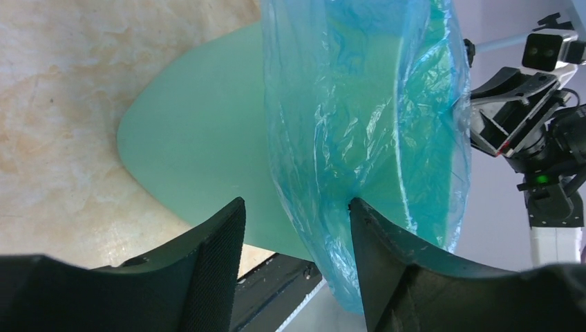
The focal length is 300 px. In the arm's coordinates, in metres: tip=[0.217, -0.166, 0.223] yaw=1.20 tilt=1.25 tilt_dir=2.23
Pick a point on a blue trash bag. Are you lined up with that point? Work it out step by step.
Blue trash bag: pixel (367, 74)
Where the gripper would land if lowered straight down: (297, 204)
Offset right in the picture ≈ 0.003 m
Offset up in the picture ≈ 0.060 m
Picture right, in the arm's axes = (cos(yaw), sin(yaw)) = (cos(1.20), sin(1.20)) = (0.362, 0.932)
Picture up, in the arm's axes = (-sin(yaw), cos(yaw)) = (-0.932, 0.362)
Move = offset right * picture right + offset up * picture up = 0.003 * (0.362, 0.932) + 0.060 * (-0.932, 0.362) = (-0.055, 0.025) m
Goal = tip + move = (0.217, -0.166) + (-0.055, 0.025) = (0.162, -0.141) m
Distance to move = sqrt((-0.055)^2 + 0.025^2) = 0.060 m
Lined up (within 0.02 m)? 0.060 >= 0.02, so no
